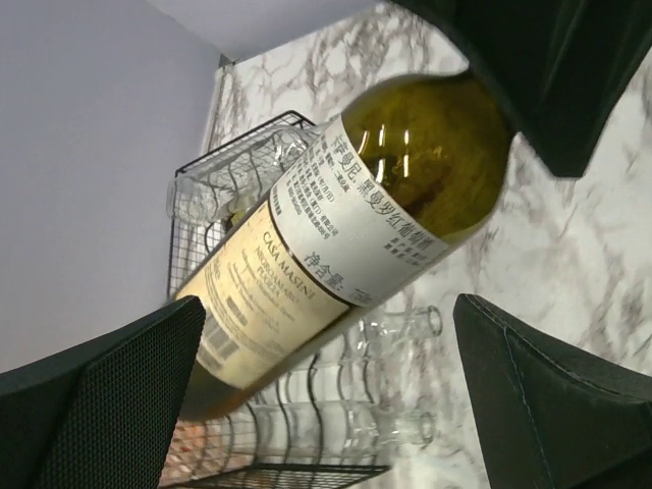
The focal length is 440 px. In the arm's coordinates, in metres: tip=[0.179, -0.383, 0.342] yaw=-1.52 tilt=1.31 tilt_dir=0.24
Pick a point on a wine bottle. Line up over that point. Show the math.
Wine bottle: at (382, 198)
Spot straight below the gripper: (547, 376)
Gap right in the picture ~ 0.021 m (measured in the arm's xy plane; from this camera angle, the point appears left of the landing spot)
Gap up in the picture ~ 0.036 m
Picture right, in the arm's axes = (cos(yaw), sin(yaw)) = (cos(-1.52), sin(-1.52)) = (0.051, -0.999)
Picture up, in the arm's axes = (-sin(yaw), cos(yaw)) = (0.999, 0.051)
Move = gap right * picture right + gap up * picture up = 0.021 * (0.051, -0.999) + 0.036 * (0.999, 0.051) = (0.037, -0.019) m
New position = tip + move = (0.179, -0.383) + (0.037, -0.019) = (0.216, -0.402) m
Length of the move = sqrt(0.037**2 + (-0.019)**2) = 0.042 m
Lined up already (within 0.02 m)? 0.042 >= 0.02, so no
